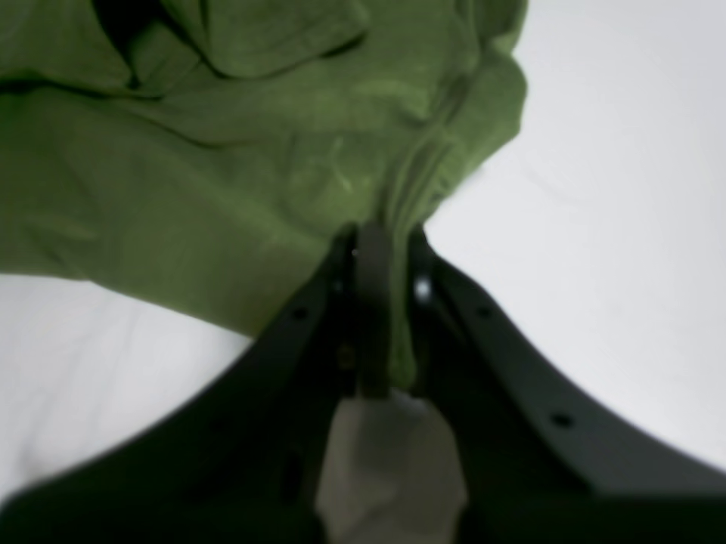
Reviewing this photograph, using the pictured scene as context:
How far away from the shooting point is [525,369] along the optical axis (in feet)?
0.213

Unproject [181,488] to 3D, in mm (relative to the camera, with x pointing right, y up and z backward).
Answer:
(-21, -25, -50)

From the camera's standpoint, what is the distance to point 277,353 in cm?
7.4

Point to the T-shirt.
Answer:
(135, 174)

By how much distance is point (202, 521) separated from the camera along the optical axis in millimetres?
42

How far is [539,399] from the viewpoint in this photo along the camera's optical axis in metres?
0.059

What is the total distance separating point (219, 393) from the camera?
6.6 centimetres

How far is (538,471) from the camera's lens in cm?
5.5

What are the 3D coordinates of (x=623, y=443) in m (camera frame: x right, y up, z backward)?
(0.034, -0.022, -0.051)

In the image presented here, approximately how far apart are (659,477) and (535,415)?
1.5cm

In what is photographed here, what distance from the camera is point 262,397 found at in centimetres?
6.4

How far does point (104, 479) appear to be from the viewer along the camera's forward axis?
5.1cm
